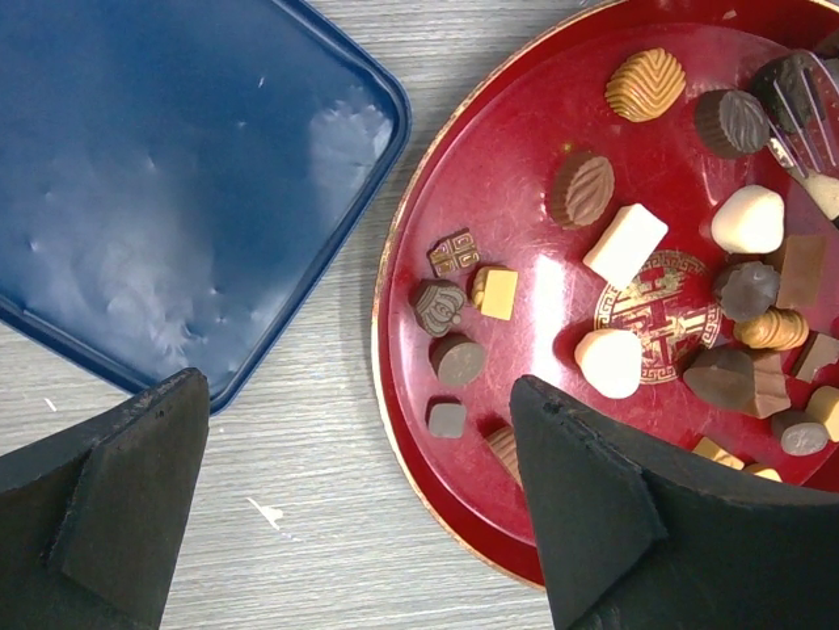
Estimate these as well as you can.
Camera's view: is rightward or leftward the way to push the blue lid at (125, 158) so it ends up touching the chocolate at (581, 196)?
rightward
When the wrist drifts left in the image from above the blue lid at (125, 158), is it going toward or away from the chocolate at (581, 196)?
away from
